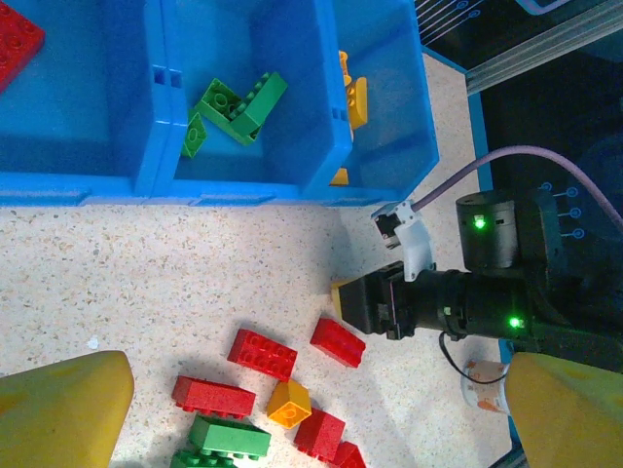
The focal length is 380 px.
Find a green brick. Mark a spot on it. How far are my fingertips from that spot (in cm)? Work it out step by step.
Where the fingertips would meet: pixel (316, 372), depth ≈ 9.3 cm
Green brick: pixel (249, 114), depth ≈ 34.4 cm
Ahead = object depth - fingertip depth = 34.4 - 9.3 = 25.1 cm
Right of the fingertips ≈ -5.7 cm
Down from the fingertips ≈ -14.2 cm
Total distance = √(ahead² + right² + down²) = √(25.1² + (-5.7)² + (-14.2)²) = 29.4 cm
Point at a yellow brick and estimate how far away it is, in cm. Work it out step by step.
Location: (288, 409)
Edges: (272, 394), (309, 415)
Size in pixels = √((309 - 272)² + (415 - 394)²) = 43 px
Physical size ≈ 4.1 cm
Depth = focal length × physical size / size in pixels = 380 × 4.1 / 43 = 36.2 cm
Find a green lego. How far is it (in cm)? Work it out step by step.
Location: (212, 434)
Edges: (190, 432), (268, 446)
Size in pixels = √((268 - 190)² + (446 - 432)²) = 79 px
Physical size ≈ 7.0 cm
Depth = focal length × physical size / size in pixels = 380 × 7.0 / 79 = 33.7 cm
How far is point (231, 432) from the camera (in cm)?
32.0
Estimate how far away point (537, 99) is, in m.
0.708
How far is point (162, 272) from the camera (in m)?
0.333
